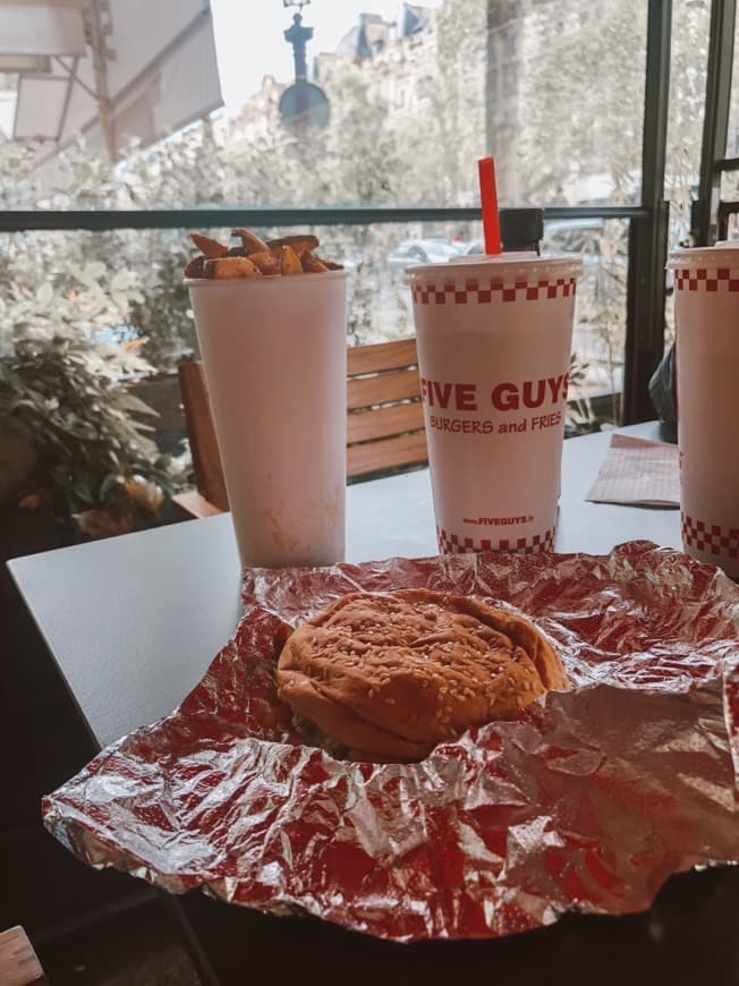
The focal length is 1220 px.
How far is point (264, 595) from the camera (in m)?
0.67
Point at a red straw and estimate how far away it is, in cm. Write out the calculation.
Location: (489, 204)
Edge pixels: (485, 158), (493, 253)
Size in the image = √((493 − 485)² + (253 − 158)²) = 95 px
Real size ≈ 5.3 cm
Depth = focal length × real size / size in the image = 1220 × 5.3 / 95 = 68.1 cm
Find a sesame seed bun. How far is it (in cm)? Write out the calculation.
Location: (413, 671)
Edge pixels: (279, 680), (558, 660)
Size in the image = √((558 − 279)² + (680 − 660)²) = 280 px
Real size ≈ 12.5 cm
Depth = focal length × real size / size in the image = 1220 × 12.5 / 280 = 54.5 cm
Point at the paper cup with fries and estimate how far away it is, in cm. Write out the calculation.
Location: (275, 391)
Edge pixels: (257, 237), (296, 563)
Size in the image = √((296 − 257)² + (563 − 237)²) = 328 px
Real size ≈ 18.8 cm
Depth = focal length × real size / size in the image = 1220 × 18.8 / 328 = 69.9 cm
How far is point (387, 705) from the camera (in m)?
0.52
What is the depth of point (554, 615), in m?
0.63
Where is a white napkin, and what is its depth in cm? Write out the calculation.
Location: (638, 474)
Edge pixels: (596, 478), (679, 470)
Size in the image = √((679 − 596)² + (478 − 470)²) = 83 px
Real size ≈ 6.1 cm
Depth = focal length × real size / size in the image = 1220 × 6.1 / 83 = 89.7 cm
